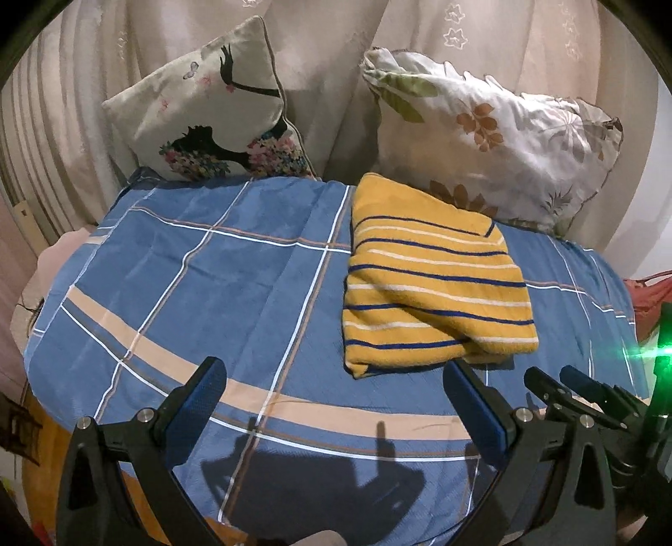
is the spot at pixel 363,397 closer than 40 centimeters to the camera Yes
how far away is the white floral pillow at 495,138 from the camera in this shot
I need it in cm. 28.3 centimeters
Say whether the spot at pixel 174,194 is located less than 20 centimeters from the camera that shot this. No
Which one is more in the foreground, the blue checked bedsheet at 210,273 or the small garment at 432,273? The small garment
